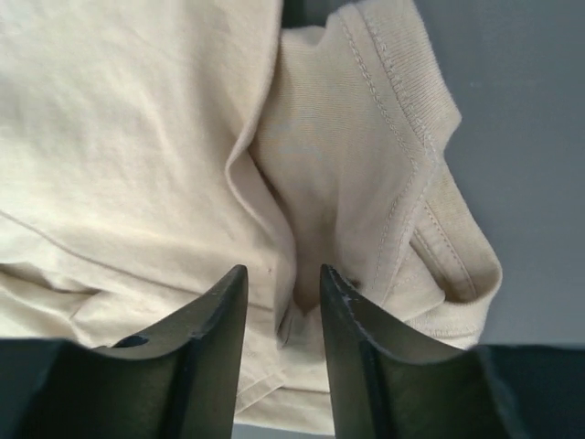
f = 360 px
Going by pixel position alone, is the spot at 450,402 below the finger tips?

yes

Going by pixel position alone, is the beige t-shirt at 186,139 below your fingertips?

no

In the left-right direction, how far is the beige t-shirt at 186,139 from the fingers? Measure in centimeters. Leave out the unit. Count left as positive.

+4.1

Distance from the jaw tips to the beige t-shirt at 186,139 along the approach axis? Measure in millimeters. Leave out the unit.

43

